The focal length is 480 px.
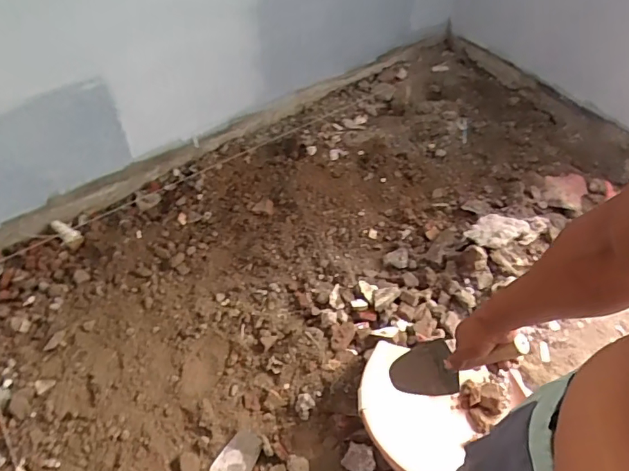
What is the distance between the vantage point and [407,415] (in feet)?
4.011

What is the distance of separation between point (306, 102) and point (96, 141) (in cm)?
84.8

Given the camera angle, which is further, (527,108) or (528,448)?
(527,108)

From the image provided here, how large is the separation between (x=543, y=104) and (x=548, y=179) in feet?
1.642

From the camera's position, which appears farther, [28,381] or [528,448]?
[28,381]

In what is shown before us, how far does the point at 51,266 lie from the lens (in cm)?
147.0

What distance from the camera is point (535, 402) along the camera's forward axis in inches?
18.91

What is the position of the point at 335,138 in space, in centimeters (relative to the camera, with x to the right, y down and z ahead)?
(8.1, -38.1, 188.3)

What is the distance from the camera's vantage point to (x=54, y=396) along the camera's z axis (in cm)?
124.4

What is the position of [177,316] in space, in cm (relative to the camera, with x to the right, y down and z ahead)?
(-40.1, 23.7, 138.6)

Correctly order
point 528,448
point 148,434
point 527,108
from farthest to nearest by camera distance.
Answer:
point 527,108 → point 148,434 → point 528,448

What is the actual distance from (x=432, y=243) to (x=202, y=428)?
2.807 ft

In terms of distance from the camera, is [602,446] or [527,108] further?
[527,108]

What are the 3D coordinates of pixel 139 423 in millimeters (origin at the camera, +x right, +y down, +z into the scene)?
(-448, 480, 1213)

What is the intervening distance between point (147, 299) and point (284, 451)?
0.596 m

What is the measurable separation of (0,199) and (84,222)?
0.236 m

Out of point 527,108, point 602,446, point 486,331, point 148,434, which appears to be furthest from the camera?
point 527,108

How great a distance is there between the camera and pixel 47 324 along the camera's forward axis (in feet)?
4.477

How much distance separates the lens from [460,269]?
1.354 m

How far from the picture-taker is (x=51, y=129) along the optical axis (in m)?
1.307

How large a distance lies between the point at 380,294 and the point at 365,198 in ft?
1.470

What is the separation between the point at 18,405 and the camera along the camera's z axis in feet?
4.028

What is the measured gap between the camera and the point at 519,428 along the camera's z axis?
0.484 meters
